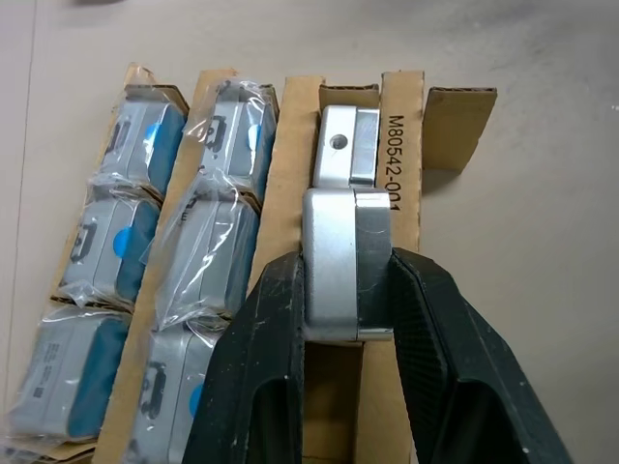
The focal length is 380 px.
direct distance the tray seen at (400, 145)–pixel (257, 132) (cm) ... 5.5
pixel (221, 133) depth value (cm) ... 14.7
depth of pixel (366, 325) (cm) ... 9.2
direct distance pixel (489, 68)–pixel (30, 292) (cm) ... 25.9
distant one of pixel (489, 68), pixel (214, 122) ... pixel (489, 68)
the tray seen at (400, 145) distance from lens (cm) ... 14.6
farther target (pixel (257, 132), pixel (30, 292)) ... pixel (30, 292)
